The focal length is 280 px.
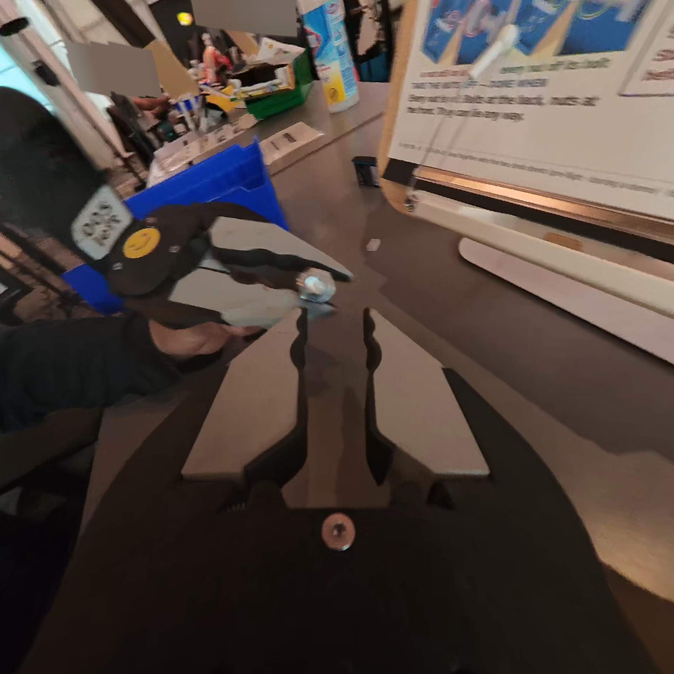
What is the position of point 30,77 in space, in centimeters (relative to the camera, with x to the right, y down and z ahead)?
(-457.3, -386.7, 421.2)

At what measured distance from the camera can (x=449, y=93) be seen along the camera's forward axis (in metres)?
0.184

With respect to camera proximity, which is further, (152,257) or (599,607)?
(152,257)

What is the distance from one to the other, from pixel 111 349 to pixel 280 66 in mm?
972

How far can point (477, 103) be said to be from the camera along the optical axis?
171 mm

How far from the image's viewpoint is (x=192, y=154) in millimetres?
1048

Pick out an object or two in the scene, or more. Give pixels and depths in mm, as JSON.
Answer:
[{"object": "blue bin", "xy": [218, 178], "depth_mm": 488}, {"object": "nut", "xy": [316, 286], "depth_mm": 136}]

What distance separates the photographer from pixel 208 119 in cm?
128.0

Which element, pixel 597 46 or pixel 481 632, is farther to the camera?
pixel 597 46

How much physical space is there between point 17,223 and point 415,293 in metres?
0.275

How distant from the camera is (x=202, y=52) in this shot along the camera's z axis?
398.7cm

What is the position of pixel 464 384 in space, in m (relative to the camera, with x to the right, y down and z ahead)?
(0.040, 0.015, 0.088)

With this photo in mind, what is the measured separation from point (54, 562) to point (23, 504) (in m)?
0.206

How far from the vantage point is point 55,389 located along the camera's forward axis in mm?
291

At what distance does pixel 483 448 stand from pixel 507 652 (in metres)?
0.037

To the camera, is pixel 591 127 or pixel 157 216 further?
pixel 157 216

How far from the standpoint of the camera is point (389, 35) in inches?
103.65

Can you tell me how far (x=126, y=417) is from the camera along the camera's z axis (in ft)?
0.997
